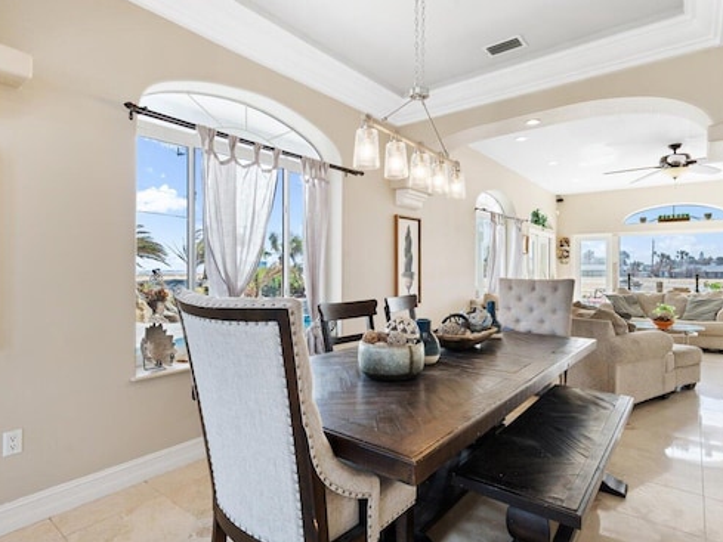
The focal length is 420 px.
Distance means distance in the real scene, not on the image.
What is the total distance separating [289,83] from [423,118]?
143 cm

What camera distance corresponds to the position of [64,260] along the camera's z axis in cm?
205

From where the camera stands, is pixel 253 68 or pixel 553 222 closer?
pixel 253 68

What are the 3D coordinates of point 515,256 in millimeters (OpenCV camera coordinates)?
(2658, -262, 7335)

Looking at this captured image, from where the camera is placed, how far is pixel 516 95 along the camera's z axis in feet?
11.4

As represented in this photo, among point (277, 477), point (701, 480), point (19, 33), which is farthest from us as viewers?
point (701, 480)

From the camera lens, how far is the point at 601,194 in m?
9.24

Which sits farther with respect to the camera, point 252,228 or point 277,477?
point 252,228

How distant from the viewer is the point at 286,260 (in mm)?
3431

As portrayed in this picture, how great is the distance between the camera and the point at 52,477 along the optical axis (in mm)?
2042

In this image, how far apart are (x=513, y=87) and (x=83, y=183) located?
3154 millimetres

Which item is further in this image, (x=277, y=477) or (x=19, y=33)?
(x=19, y=33)

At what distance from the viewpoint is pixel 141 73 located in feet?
7.66

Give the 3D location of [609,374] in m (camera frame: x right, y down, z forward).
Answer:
(2.06, 0.86, 3.54)

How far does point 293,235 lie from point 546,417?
90.0 inches

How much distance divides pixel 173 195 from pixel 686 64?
3578 mm

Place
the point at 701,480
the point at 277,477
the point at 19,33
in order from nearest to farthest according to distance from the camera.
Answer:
the point at 277,477, the point at 19,33, the point at 701,480

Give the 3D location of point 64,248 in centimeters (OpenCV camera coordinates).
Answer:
(-147, -11, 205)

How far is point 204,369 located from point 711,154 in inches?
140

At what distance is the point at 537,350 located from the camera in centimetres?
239

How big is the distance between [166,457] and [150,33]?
8.11 feet

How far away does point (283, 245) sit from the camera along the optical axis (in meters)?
3.43

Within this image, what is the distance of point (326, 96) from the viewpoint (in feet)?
11.4
